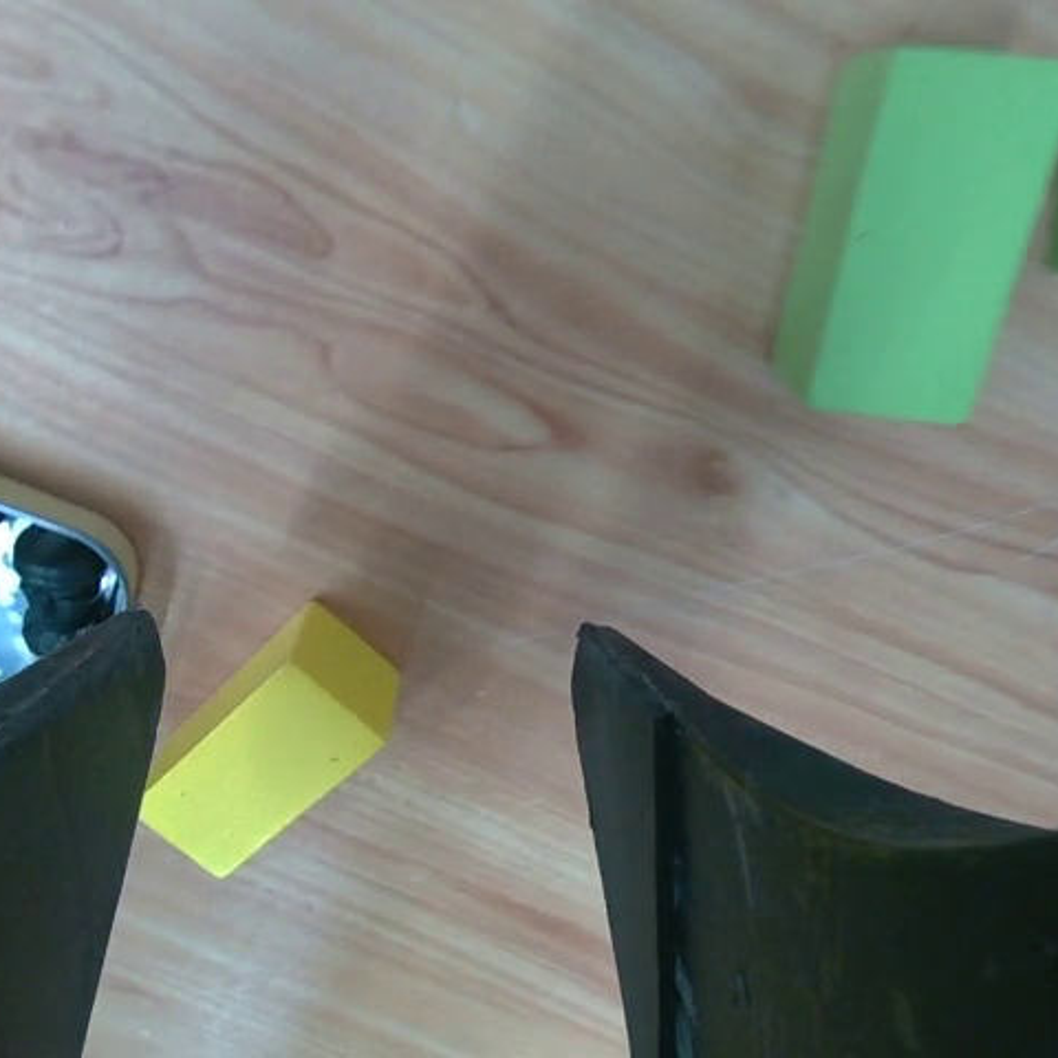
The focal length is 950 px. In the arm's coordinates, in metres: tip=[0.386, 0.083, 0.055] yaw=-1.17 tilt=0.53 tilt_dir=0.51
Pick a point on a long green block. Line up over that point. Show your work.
Long green block: at (944, 131)
Where the gripper would land: (385, 549)
Gap right in the image ≈ 0.079 m
Gap up in the image ≈ 0.073 m
Image right, in the arm's axes = (cos(yaw), sin(yaw)) = (cos(-1.17), sin(-1.17)) = (0.390, -0.921)
Image up, in the arm's axes = (-sin(yaw), cos(yaw)) = (0.921, 0.390)
Move = gap right * image right + gap up * image up = 0.079 * (0.390, -0.921) + 0.073 * (0.921, 0.390) = (0.098, -0.044) m
Target = tip + move = (0.386, 0.083) + (0.098, -0.044) = (0.484, 0.039) m
Length of the move = sqrt(0.098^2 + (-0.044)^2) = 0.107 m
Lined up before the move (within 0.02 m)? 0.107 >= 0.02, so no
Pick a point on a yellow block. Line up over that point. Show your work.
Yellow block: at (296, 717)
Where the gripper would land: (385, 549)
Gap right in the image ≈ -0.014 m
Gap up in the image ≈ -0.023 m
Image right, in the arm's axes = (cos(yaw), sin(yaw)) = (cos(-1.17), sin(-1.17)) = (0.390, -0.921)
Image up, in the arm's axes = (-sin(yaw), cos(yaw)) = (0.921, 0.390)
Move = gap right * image right + gap up * image up = -0.014 * (0.390, -0.921) + (-0.023) * (0.921, 0.390) = (-0.027, 0.004) m
Target = tip + move = (0.386, 0.083) + (-0.027, 0.004) = (0.359, 0.087) m
Length of the move = sqrt((-0.027)^2 + 0.004^2) = 0.027 m
Lined up before the move (within 0.02 m)? 0.027 >= 0.02, so no
